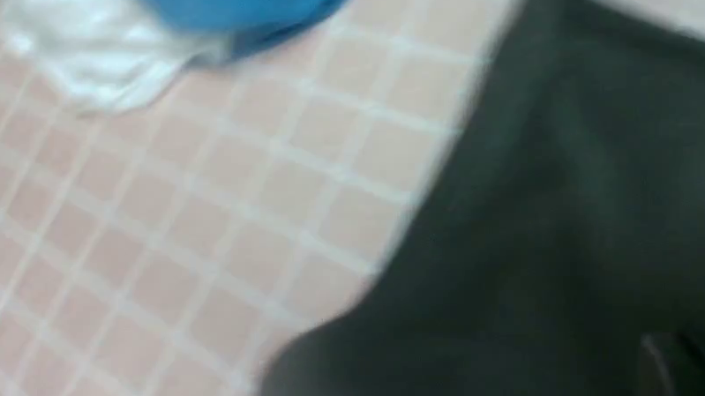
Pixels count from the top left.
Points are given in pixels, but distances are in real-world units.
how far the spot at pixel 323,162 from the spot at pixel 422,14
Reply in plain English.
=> The vector from the spot at pixel 323,162 to the spot at pixel 422,14 has a length of 9.2 centimetres.
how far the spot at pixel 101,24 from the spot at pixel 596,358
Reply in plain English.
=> The vector from the spot at pixel 101,24 to the spot at pixel 596,358 has a length of 34.8 centimetres.
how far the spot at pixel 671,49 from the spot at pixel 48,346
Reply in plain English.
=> The vector from the spot at pixel 671,49 to the spot at pixel 48,346 has a length of 37.6 centimetres.
